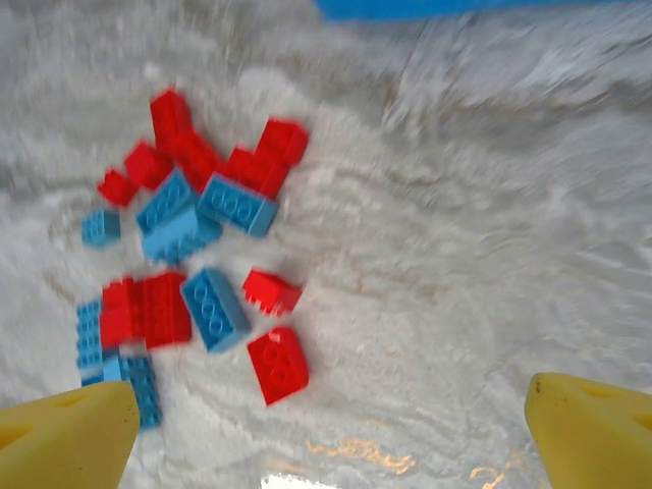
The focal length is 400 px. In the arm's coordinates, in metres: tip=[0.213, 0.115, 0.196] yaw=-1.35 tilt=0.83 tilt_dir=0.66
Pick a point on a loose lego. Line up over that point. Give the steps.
Loose lego: pixel (277, 364)
Going straight down, the gripper lands at: (453, 371)
Error right in the image ~ -0.116 m
Error up in the image ~ 0.007 m
Image right, in the arm's axes = (cos(yaw), sin(yaw)) = (cos(-1.35), sin(-1.35)) = (0.219, -0.976)
Image up, in the arm's axes = (-sin(yaw), cos(yaw)) = (0.976, 0.219)
Move = error right * image right + error up * image up = -0.116 * (0.219, -0.976) + 0.007 * (0.976, 0.219) = (-0.019, 0.115) m
Target = tip + move = (0.213, 0.115) + (-0.019, 0.115) = (0.194, 0.230) m
Length of the move = sqrt((-0.019)**2 + 0.115**2) = 0.117 m
Lined up already (within 0.02 m)? 0.117 >= 0.02, so no
